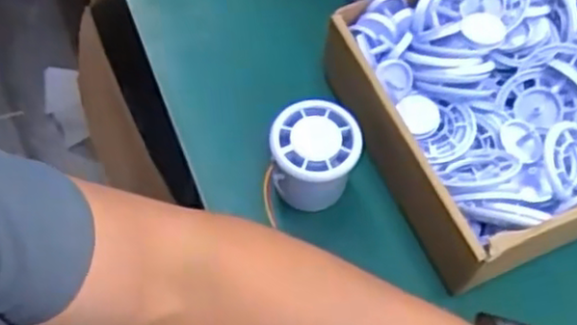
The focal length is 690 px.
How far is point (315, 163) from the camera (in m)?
0.44
